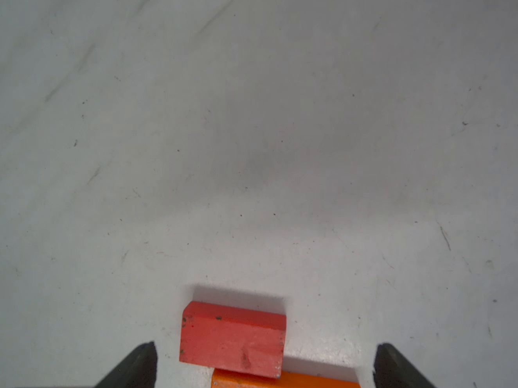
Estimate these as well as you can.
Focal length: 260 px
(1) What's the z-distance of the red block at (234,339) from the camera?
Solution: Relative to the camera, the red block at (234,339) sits at a depth of 15.2 cm.
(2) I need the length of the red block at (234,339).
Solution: The longest side of the red block at (234,339) is approximately 5.9 cm.
